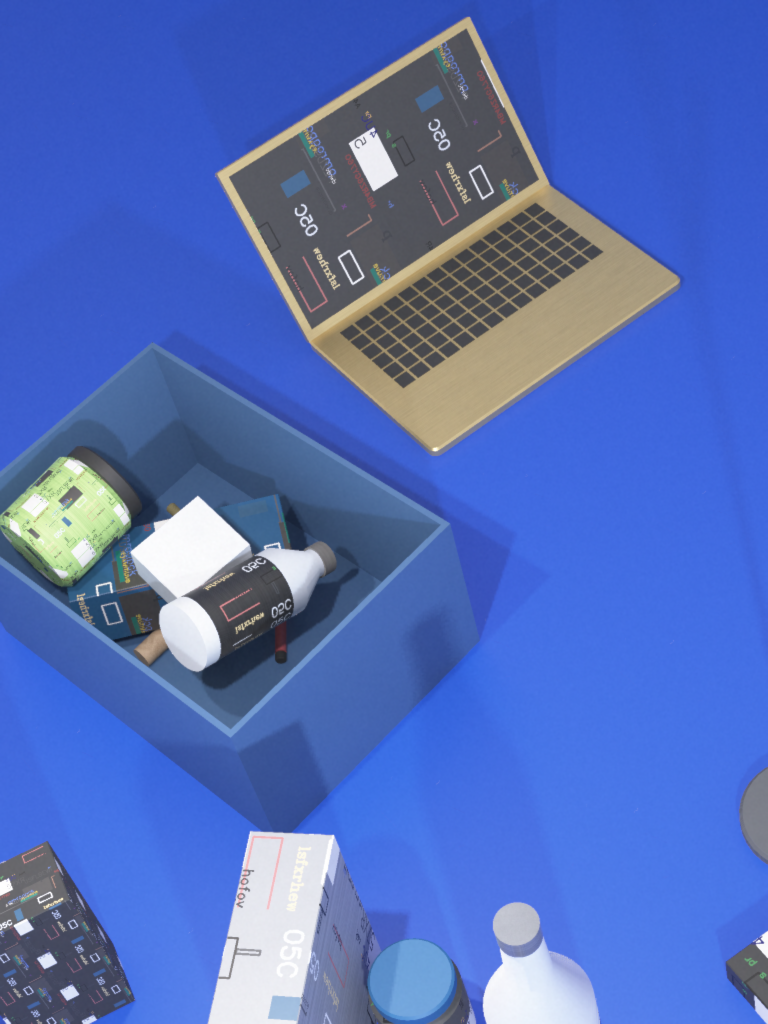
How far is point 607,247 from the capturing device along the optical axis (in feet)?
6.591

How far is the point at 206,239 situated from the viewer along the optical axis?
2152 mm

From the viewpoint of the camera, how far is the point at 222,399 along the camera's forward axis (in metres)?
1.772

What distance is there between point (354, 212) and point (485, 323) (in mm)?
180

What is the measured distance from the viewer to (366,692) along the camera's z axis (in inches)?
64.39

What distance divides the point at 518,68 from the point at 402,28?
174 mm

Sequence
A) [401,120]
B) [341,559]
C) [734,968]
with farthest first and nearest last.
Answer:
1. [401,120]
2. [341,559]
3. [734,968]

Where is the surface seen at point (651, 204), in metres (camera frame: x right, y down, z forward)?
(0.284, -0.326, 2.055)

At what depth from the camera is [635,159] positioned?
2104 millimetres

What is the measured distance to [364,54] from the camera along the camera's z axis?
7.577ft

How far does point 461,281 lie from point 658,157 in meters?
0.273

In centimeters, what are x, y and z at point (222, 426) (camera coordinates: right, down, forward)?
(-15.2, -8.0, 181.9)

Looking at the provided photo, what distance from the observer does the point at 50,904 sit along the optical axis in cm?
144.4

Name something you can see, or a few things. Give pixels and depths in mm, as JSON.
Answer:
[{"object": "box", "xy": [189, 551], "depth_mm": 1677}]

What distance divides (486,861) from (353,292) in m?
0.673

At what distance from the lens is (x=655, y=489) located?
5.943ft

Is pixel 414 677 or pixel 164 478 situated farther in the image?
pixel 164 478

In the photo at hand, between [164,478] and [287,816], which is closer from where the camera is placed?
[287,816]
